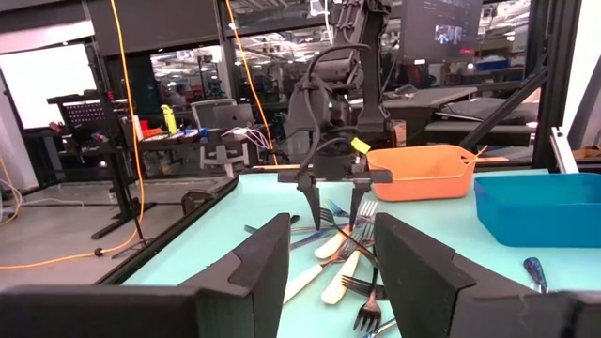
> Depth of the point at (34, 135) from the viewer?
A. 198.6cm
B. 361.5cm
B
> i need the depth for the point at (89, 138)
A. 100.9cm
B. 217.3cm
B
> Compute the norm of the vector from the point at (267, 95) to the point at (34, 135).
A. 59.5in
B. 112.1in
B
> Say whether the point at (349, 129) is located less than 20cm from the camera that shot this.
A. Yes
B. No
B
